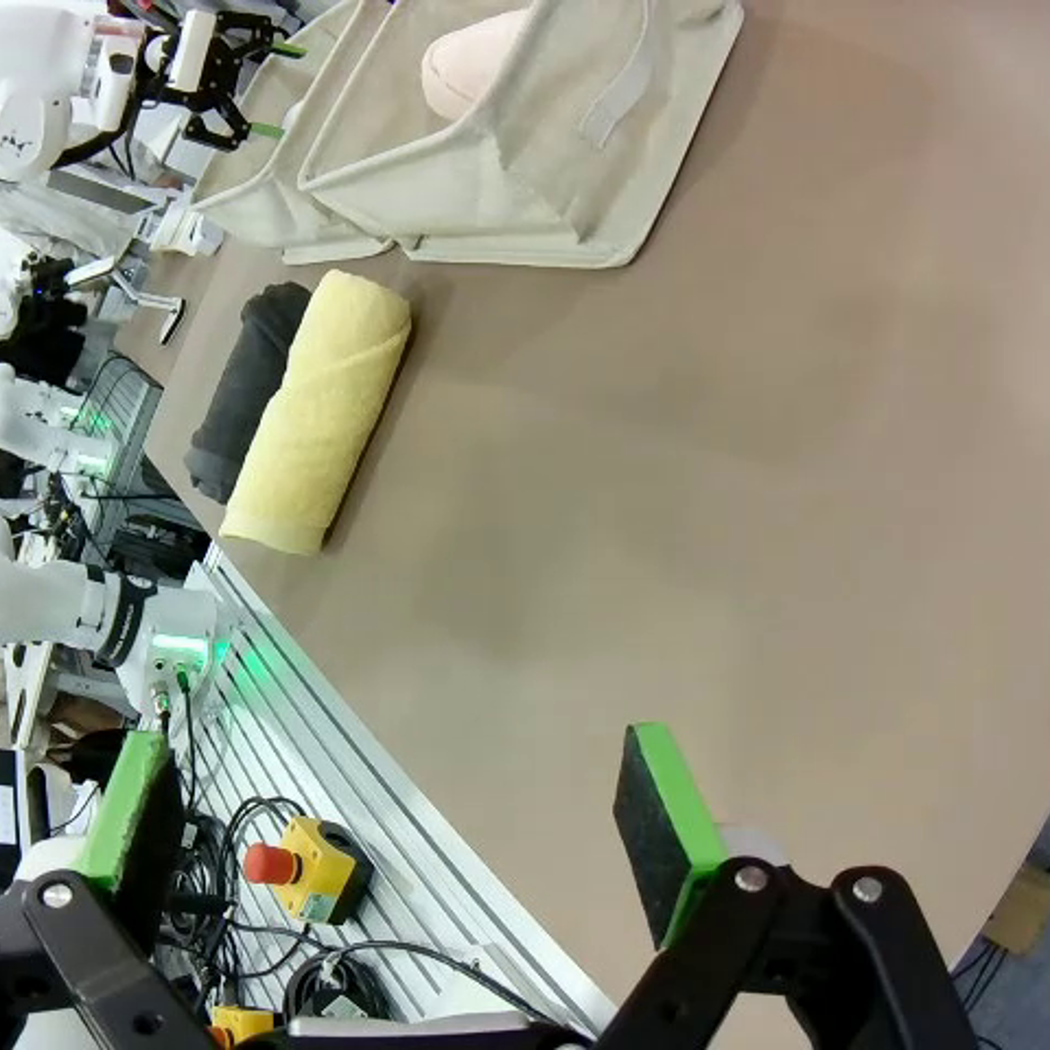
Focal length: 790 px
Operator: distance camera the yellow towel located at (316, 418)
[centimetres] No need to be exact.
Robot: 57 cm
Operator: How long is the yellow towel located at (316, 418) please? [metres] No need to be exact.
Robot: 0.21 m
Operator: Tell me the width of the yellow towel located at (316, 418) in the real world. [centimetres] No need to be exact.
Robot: 8 cm
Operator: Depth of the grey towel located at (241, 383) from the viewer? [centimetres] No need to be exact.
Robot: 69 cm
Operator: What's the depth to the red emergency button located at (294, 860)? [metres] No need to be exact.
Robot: 0.66 m
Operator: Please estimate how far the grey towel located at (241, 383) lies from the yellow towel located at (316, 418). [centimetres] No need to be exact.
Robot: 16 cm
